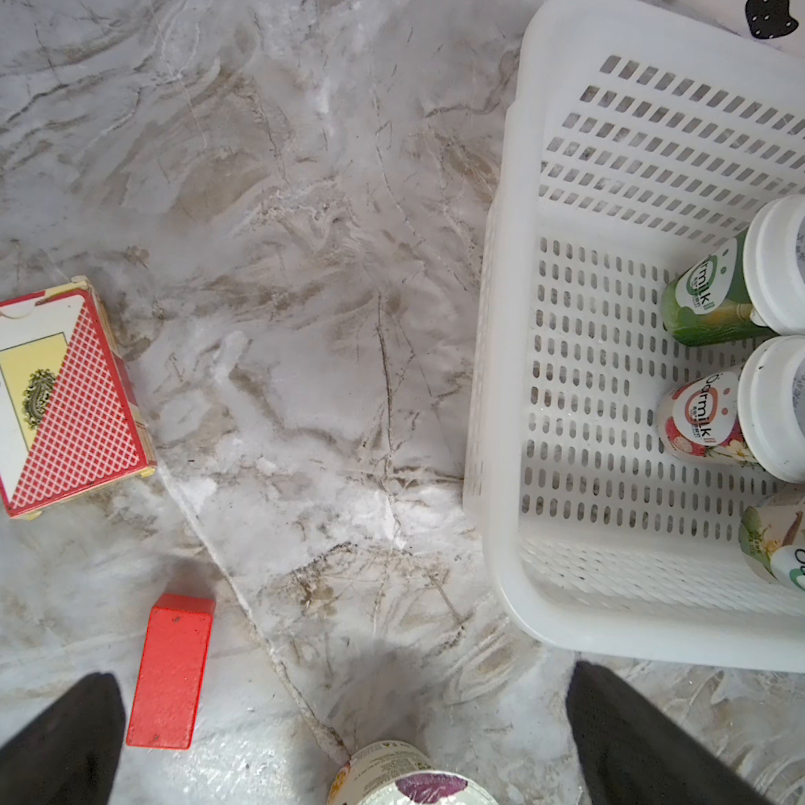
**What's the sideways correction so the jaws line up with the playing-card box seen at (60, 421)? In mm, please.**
Left: 135 millimetres.

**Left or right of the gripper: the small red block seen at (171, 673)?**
Left.

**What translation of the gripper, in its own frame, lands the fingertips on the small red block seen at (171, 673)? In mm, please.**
Left: 80 millimetres, down: 99 millimetres, forward: 79 millimetres.

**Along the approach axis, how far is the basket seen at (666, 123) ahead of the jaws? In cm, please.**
21.6 centimetres.

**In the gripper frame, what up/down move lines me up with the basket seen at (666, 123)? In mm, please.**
Up: 110 millimetres.

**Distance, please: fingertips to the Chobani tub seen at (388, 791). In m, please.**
0.142 metres.

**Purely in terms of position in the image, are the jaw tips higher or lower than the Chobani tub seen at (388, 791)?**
Higher.

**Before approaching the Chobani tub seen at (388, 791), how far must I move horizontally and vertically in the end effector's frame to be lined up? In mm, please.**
Right: 17 millimetres, down: 131 millimetres.

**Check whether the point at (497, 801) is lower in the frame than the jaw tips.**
Yes.

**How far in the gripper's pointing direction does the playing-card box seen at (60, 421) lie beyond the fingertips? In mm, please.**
136 millimetres.

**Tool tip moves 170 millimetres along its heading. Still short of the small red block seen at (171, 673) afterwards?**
No.

